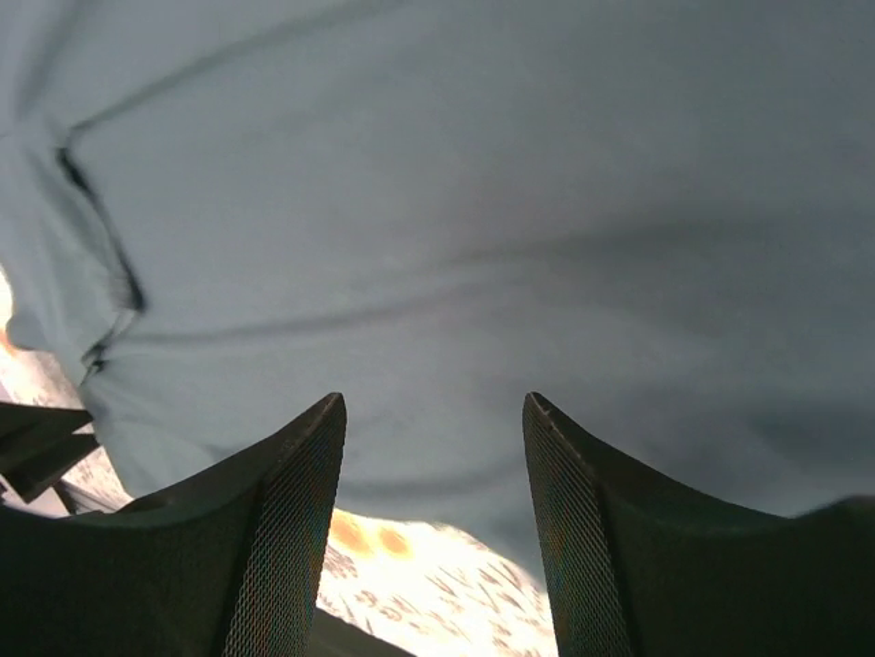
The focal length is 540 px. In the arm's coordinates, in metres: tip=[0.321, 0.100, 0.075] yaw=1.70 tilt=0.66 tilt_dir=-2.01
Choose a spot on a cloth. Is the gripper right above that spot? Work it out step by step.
Cloth: at (429, 211)
Spot straight below the gripper: (532, 310)
Gap right in the image: about -0.045 m
Gap up in the image: about 0.030 m
Image right, in the arm's axes = (cos(yaw), sin(yaw)) = (cos(1.70), sin(1.70)) = (-0.129, 0.992)
Image up, in the arm's axes = (-sin(yaw), cos(yaw)) = (-0.992, -0.129)
Move = gap right * image right + gap up * image up = -0.045 * (-0.129, 0.992) + 0.030 * (-0.992, -0.129) = (-0.024, -0.049) m
New position = tip + move = (0.321, 0.100) + (-0.024, -0.049) = (0.297, 0.051) m
Distance to move = sqrt((-0.024)^2 + (-0.049)^2) = 0.055 m
Lined up (within 0.02 m)? 0.055 >= 0.02, so no
